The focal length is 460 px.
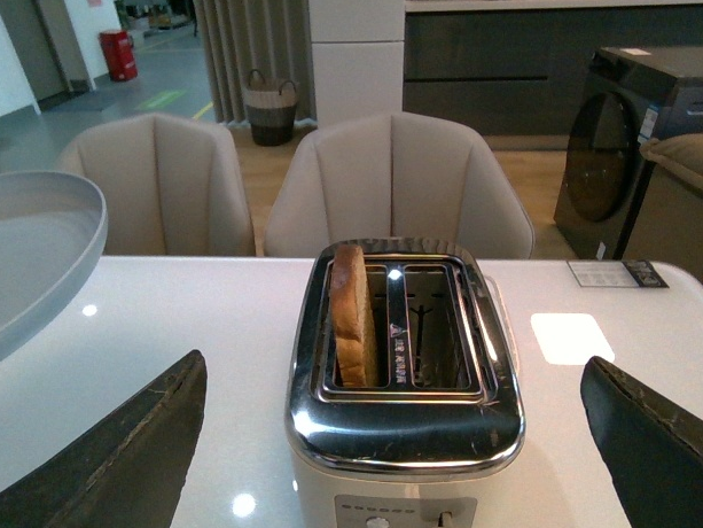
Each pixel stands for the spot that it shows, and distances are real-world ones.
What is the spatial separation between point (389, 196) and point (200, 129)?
1.349ft

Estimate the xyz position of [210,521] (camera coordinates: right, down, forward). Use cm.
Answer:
(-12.9, 23.5, 41.3)

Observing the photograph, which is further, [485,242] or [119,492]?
[485,242]

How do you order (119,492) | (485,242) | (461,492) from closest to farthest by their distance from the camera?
(119,492) → (461,492) → (485,242)

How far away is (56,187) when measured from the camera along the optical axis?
30.7cm

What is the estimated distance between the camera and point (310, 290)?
1.280 ft

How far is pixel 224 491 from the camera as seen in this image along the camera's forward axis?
0.44 m

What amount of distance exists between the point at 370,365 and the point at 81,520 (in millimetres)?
290

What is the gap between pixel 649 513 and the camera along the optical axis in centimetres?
8.0

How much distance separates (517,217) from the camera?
83.6 cm

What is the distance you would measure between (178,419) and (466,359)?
26.7 centimetres

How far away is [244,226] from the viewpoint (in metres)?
0.89

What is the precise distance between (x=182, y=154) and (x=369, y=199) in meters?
0.40

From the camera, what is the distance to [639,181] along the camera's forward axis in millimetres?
1633

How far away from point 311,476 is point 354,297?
0.383ft

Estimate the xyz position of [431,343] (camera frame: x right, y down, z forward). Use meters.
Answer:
(0.080, 0.079, 0.454)

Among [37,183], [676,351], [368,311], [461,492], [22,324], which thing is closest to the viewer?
[22,324]

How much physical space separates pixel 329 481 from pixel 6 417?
461 mm

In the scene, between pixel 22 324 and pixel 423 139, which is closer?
pixel 22 324

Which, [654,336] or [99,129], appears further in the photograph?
[99,129]

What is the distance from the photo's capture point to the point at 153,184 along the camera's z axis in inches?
38.23

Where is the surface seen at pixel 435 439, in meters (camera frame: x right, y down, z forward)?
(0.048, 0.101, 0.263)

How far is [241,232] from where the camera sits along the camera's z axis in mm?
889
